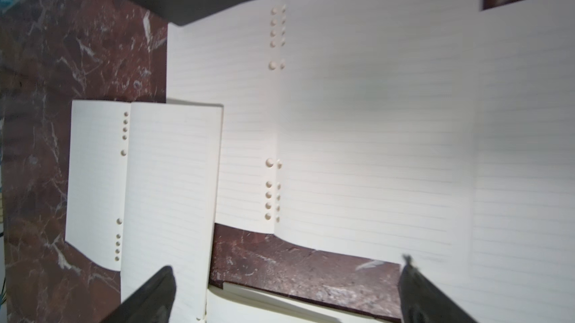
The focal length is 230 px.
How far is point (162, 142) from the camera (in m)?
0.272
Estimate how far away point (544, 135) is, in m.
0.138
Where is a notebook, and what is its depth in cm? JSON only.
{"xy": [417, 130], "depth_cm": 16.5}
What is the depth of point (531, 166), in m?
0.140
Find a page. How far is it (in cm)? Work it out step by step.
Pixel: (100, 128)
Opposite edges: (92, 260), (101, 100)
Span in the image = √((101 - 92)² + (260 - 100)²) = 160 px
Real span ≈ 21.8 cm
Depth = focal length × real span / span in the image = 230 × 21.8 / 160 = 31.3 cm
